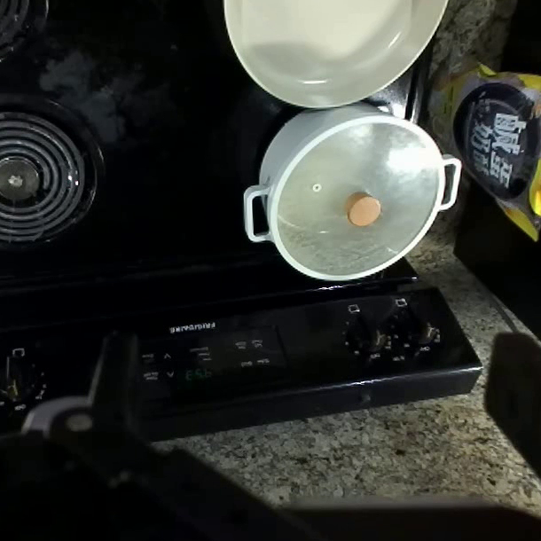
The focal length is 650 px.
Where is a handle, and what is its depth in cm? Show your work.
Location: (453, 162)
Edges: (448, 208), (453, 157)
Size in pixels = √((453 − 448)² + (208 − 157)²) = 51 px
Physical size ≈ 7.0 cm
Distance = focal length × physical size / size in pixels = 650 × 7.0 / 51 = 89.2 cm
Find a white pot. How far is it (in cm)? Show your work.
Location: (351, 153)
Edges: (299, 271), (397, 118)
Size in pixels = √((397 − 299)² + (271 − 118)²) = 182 px
Physical size ≈ 22.7 cm
Distance = focal length × physical size / size in pixels = 650 × 22.7 / 182 = 81.1 cm
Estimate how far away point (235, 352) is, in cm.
91.0
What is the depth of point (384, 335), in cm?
93.5
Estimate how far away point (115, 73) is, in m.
0.809
